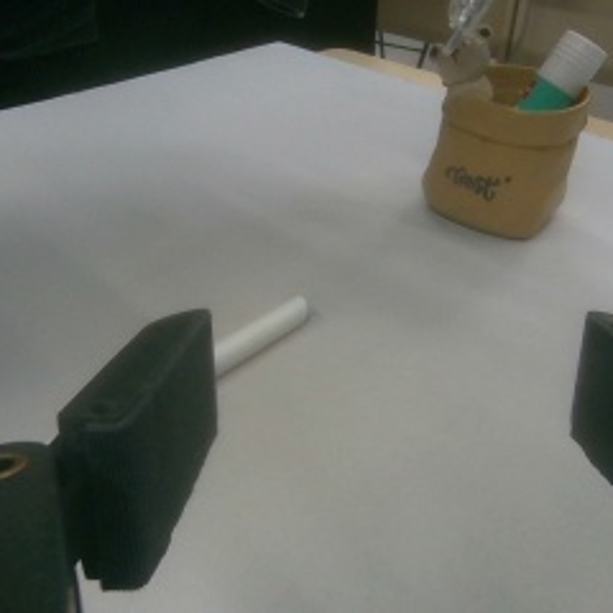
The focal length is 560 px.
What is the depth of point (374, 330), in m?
0.263
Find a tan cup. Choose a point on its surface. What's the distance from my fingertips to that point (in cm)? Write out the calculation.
Where the fingertips would meet: at (387, 339), depth ≈ 11.2 cm
Tan cup: at (504, 146), depth ≈ 29.1 cm
Forward = object depth - fingertip depth = 29.1 - 11.2 = 17.9 cm
Right of the fingertips ≈ 7.5 cm
Down from the fingertips ≈ -9.0 cm
Total distance = sqrt(forward^2 + right^2 + down^2) = sqrt(17.9^2 + 7.5^2 + (-9.0)^2) = 21.4 cm
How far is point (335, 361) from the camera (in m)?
0.246
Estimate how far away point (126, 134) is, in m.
0.438
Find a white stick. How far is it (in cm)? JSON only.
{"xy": [238, 348], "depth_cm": 24.0}
